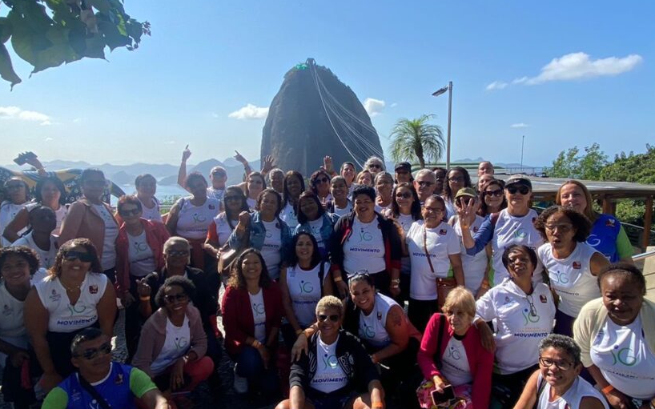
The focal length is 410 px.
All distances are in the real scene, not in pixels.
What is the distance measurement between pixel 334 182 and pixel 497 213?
7.21 feet

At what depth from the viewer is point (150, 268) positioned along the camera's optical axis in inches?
201

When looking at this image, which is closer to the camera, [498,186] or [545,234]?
[545,234]

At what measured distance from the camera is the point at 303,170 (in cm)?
5570

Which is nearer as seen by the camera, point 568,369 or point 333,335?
point 568,369

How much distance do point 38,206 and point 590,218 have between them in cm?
592

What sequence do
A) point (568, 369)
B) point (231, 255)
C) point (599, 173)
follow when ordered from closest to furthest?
point (568, 369)
point (231, 255)
point (599, 173)

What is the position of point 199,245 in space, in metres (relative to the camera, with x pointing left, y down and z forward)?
(1.71, 0.56, 5.68)

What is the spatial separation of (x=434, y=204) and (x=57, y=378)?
403 centimetres

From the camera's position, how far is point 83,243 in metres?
4.00

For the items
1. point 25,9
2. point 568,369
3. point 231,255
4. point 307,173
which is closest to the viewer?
point 25,9

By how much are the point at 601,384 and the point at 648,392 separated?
0.97 feet

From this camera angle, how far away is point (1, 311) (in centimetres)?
399

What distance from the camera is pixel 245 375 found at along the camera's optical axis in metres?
4.41

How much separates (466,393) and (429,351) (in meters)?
0.46

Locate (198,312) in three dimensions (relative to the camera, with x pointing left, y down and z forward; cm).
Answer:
(137, 116, 447)

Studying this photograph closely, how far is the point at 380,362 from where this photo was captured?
4.02 metres

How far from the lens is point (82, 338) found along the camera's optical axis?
10.5 feet

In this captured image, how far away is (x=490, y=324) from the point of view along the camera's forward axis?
12.4ft

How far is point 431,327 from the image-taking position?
12.3 feet

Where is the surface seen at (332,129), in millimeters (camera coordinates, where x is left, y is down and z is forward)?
(-907, -10486, 58507)

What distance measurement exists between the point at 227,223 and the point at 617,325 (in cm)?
443

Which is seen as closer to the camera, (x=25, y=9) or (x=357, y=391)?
(x=25, y=9)
